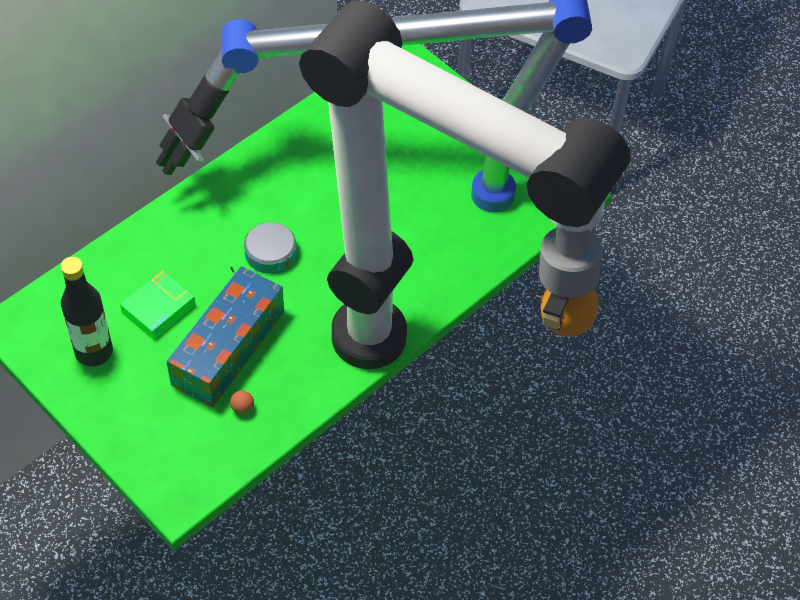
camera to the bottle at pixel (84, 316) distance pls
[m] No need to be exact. 2.2 metres
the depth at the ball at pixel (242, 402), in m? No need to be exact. 2.3 metres
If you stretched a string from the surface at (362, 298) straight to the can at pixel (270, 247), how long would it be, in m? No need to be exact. 0.3 metres
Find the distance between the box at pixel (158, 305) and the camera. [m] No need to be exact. 2.4 metres
